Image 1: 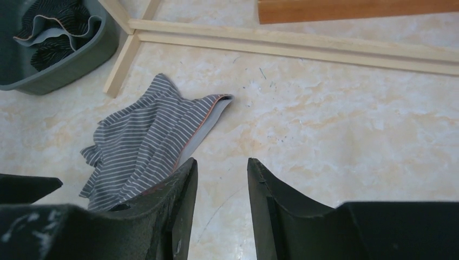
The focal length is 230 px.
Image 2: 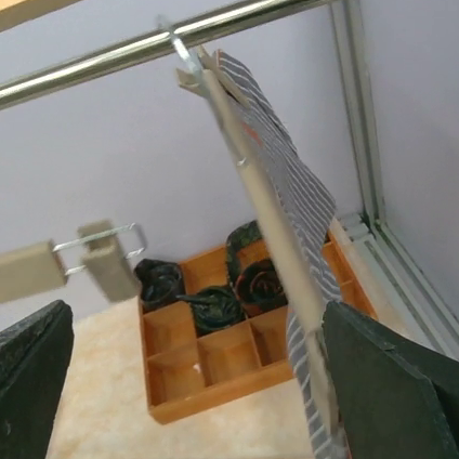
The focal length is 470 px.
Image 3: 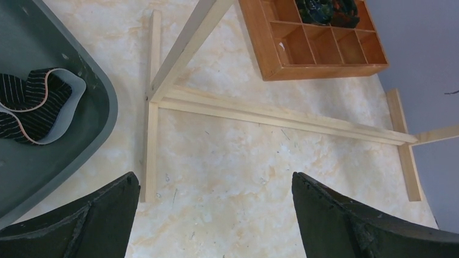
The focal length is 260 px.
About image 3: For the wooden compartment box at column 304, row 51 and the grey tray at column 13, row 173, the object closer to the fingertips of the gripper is the grey tray.
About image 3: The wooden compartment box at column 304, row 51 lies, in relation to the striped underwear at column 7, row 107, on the right side of it in the image.
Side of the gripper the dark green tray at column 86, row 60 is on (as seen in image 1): left
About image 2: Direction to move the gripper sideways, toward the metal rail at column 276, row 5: right.
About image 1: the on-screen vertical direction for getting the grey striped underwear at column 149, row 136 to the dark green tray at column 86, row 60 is up
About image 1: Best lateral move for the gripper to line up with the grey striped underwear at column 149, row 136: left.
